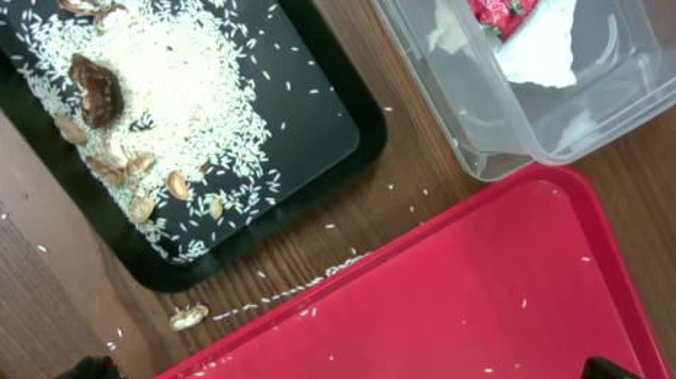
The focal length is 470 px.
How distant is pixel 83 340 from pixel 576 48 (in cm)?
42.1

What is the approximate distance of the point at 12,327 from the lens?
0.316m

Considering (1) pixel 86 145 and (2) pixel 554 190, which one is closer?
(1) pixel 86 145

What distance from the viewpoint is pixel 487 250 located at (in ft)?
1.194

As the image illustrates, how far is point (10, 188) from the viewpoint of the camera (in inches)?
12.31

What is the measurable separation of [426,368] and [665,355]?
0.224m

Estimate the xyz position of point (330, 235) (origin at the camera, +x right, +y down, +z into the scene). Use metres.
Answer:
(-0.005, 0.034, 0.347)

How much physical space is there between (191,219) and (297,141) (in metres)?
0.092

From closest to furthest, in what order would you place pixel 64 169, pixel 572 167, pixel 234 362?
1. pixel 64 169
2. pixel 234 362
3. pixel 572 167

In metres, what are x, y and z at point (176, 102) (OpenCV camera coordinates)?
(-0.108, -0.058, 0.325)

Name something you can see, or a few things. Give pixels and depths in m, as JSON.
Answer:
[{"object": "black tray", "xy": [316, 105], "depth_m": 0.339}]

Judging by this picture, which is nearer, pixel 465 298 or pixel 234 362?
pixel 234 362

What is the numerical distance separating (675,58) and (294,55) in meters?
0.268

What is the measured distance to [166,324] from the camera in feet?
1.085

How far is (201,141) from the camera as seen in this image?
32.8 cm

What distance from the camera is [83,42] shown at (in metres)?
0.314

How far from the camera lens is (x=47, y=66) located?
0.311 metres

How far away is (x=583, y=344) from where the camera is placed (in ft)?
1.249
